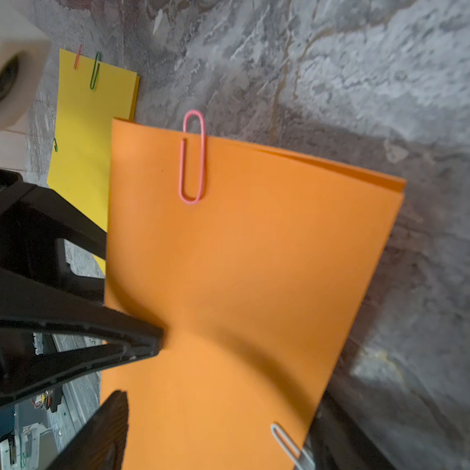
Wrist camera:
A laser rangefinder at the camera fires one pulse that strikes both the yellow document @ column 88, row 108 and the orange document @ column 246, row 270. Does the reflection off the yellow document @ column 88, row 108 come back earlier? no
If a card slides sideways across the lens and the green paperclip @ column 96, row 65 is still visible after the pink paperclip @ column 191, row 202 is hidden, which side did the card come from, left or right? right
With left and right reversed by mistake, which of the white paperclip @ column 291, row 449 or the yellow document @ column 88, row 108 would be picked as 'the one on the left'? the white paperclip
Sweeping your eyes across this photo in one direction, from which side, right or left, should you start so that the pink paperclip @ column 191, row 202 is seen before the yellow document @ column 88, row 108? right
If you index the photo as a matrix with rows counted from the top, does the yellow document @ column 88, row 108 sit in a later row than the white paperclip @ column 291, row 449? no
Scanning the camera image from right to left, does the green paperclip @ column 96, row 65 show up earlier than the gripper? no
